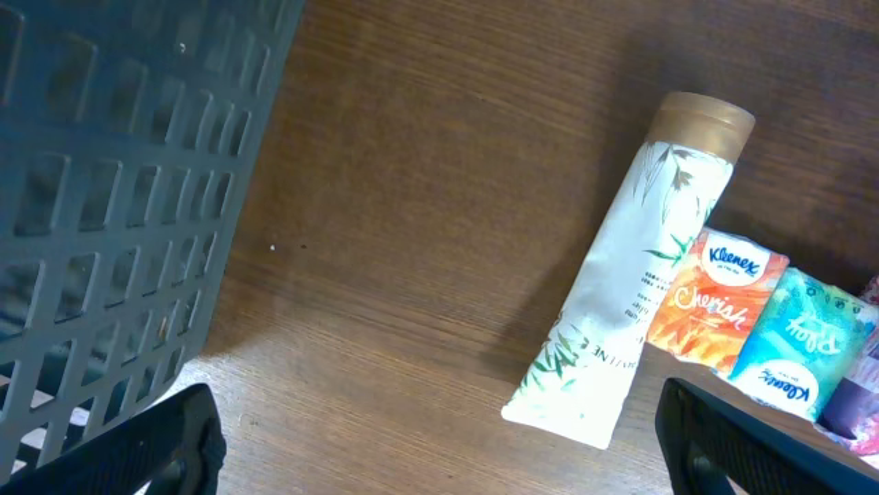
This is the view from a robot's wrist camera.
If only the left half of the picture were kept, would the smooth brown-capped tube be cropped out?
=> yes
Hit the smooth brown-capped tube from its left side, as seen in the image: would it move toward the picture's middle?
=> no
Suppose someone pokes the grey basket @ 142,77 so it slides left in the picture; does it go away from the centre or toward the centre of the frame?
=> away from the centre
